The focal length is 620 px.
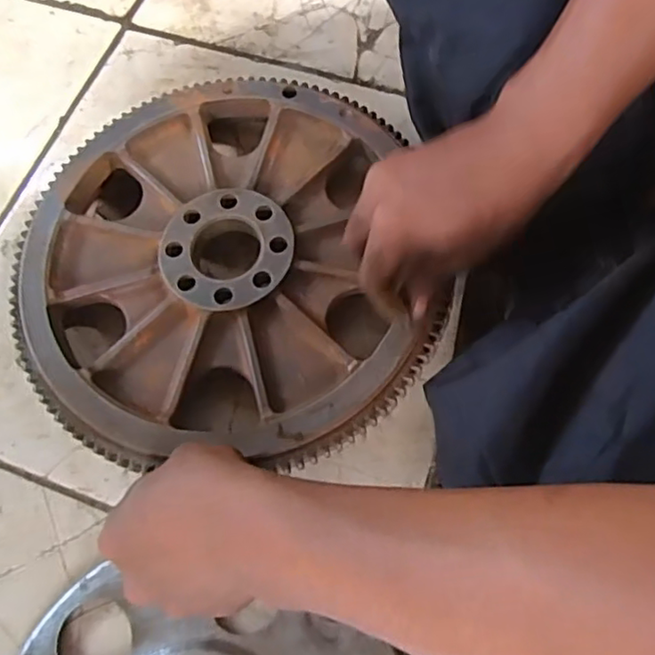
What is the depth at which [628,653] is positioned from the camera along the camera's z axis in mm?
176

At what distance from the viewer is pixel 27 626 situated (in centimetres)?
41.7

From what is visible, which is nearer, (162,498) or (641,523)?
(641,523)

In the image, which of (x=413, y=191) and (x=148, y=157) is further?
(x=148, y=157)

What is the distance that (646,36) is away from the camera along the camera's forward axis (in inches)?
11.63

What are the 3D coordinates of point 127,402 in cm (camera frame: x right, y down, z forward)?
(-13.3, 5.0, 42.2)

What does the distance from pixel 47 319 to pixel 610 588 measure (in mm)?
389

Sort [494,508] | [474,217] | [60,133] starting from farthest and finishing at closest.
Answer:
1. [60,133]
2. [474,217]
3. [494,508]

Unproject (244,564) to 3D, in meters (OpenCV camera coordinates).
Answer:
(-0.035, 0.100, 0.270)

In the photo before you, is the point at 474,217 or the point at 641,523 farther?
the point at 474,217

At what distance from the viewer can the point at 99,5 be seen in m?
0.611

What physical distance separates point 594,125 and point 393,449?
0.249 m

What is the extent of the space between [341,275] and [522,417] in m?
0.187

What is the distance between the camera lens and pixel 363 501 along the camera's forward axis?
24.3 cm

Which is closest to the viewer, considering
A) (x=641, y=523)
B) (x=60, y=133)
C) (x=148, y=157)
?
(x=641, y=523)

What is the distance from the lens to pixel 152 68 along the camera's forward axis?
0.580 metres

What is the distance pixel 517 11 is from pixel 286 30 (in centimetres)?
29.9

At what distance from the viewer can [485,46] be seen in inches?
14.57

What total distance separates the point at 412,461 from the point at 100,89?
0.433 metres

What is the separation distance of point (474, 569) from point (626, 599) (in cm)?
4.7

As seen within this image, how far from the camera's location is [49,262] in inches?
18.05

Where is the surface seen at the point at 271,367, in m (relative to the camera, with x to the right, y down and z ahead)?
(-0.038, 0.027, 0.432)

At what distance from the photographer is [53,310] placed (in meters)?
0.448
